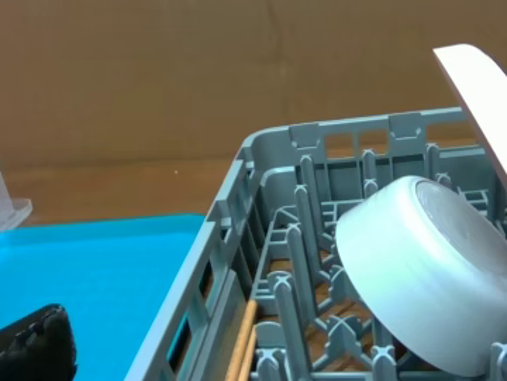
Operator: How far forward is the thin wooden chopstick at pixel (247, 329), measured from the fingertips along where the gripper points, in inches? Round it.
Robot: 7 inches from the fingertips.
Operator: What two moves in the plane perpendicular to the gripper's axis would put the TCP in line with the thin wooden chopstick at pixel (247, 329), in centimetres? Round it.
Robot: Move 3 centimetres to the left and 17 centimetres down.
